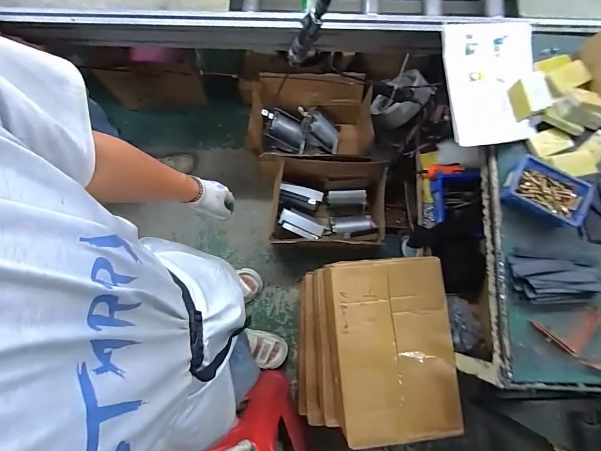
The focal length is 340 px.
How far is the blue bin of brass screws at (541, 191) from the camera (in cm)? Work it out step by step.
Opposite edges: (507, 174), (588, 210)
Physical span ≈ 17.5 cm
Span in the image = √((588 − 507)² + (210 − 174)²) = 89 px
Depth = focal length × physical span / span in the image = 340 × 17.5 / 89 = 66.9 cm
